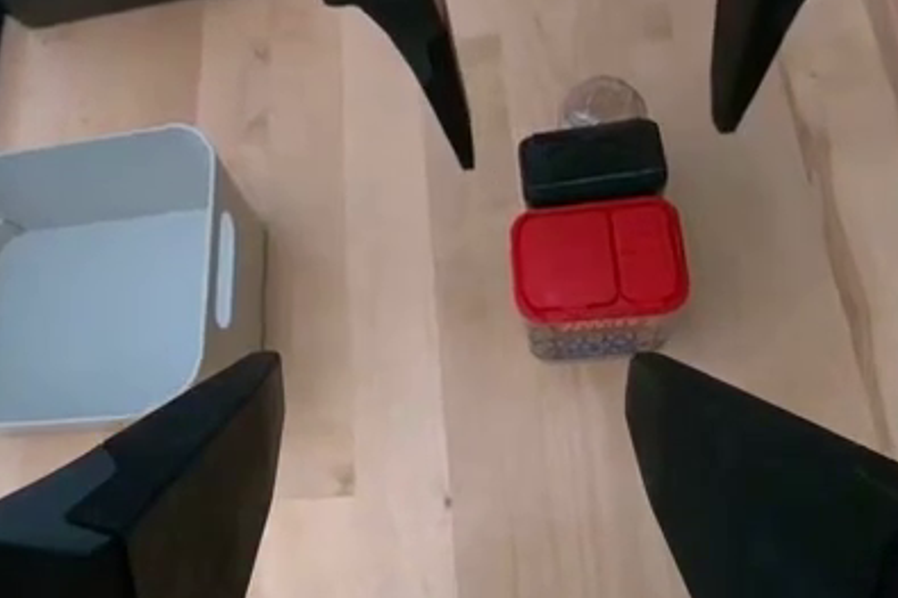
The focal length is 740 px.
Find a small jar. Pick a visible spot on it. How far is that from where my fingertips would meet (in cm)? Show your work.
Where the fingertips would meet: at (456, 395), depth ≈ 11.0 cm
Small jar: at (599, 96), depth ≈ 33.1 cm
Forward = object depth − fingertip depth = 33.1 − 11.0 = 22.1 cm
Right of the fingertips ≈ 8.5 cm
Down from the fingertips ≈ -9.5 cm
Distance = √(forward² + right² + down²) = √(22.1² + 8.5² + (-9.5)²) = 25.5 cm
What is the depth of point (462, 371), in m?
0.364
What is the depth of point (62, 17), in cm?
50.2
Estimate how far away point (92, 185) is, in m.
0.402
